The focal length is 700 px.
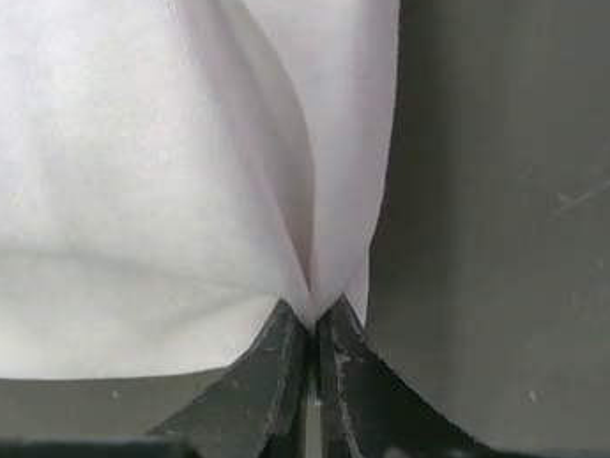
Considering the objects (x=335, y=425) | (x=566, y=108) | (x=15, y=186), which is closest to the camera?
(x=335, y=425)

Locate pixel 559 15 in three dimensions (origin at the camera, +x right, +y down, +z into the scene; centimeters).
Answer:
(4.8, -4.1, 12.8)

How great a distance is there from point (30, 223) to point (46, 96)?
2.8cm

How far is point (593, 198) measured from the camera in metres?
0.135

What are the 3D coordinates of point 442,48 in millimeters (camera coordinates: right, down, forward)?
(27, -36, 135)

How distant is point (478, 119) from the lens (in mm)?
137

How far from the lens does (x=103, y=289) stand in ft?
0.512

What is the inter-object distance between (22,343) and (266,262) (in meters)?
0.068

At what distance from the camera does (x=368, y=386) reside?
0.307 feet

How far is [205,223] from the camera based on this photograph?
143mm

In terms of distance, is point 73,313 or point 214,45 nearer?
point 214,45

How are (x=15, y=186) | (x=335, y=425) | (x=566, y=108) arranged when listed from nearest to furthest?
(x=335, y=425), (x=566, y=108), (x=15, y=186)

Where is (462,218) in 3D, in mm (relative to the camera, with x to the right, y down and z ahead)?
(33, -2, 142)

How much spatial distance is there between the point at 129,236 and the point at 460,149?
0.234ft

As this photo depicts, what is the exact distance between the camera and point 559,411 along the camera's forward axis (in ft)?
0.483

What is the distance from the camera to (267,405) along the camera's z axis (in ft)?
0.285

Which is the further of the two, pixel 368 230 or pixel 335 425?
pixel 368 230

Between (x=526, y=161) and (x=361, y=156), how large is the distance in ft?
0.109

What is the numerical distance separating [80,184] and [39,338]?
4.1 centimetres

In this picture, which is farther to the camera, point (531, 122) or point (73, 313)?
point (73, 313)

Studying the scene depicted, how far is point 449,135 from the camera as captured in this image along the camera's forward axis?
139 millimetres

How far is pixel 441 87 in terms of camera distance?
137mm

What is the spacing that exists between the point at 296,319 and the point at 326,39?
0.172 ft
